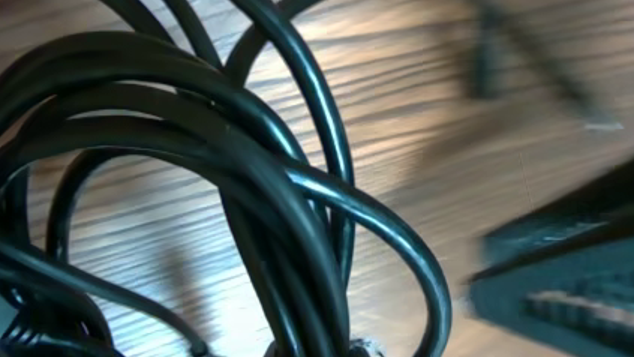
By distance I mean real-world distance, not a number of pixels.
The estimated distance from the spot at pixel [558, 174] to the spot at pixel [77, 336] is 23.5 cm.
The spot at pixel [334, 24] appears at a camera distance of 17.8 cm.
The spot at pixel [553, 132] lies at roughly 24.3 cm from the camera.
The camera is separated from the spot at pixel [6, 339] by 10.0 cm.
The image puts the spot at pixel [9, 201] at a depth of 9.6 cm.
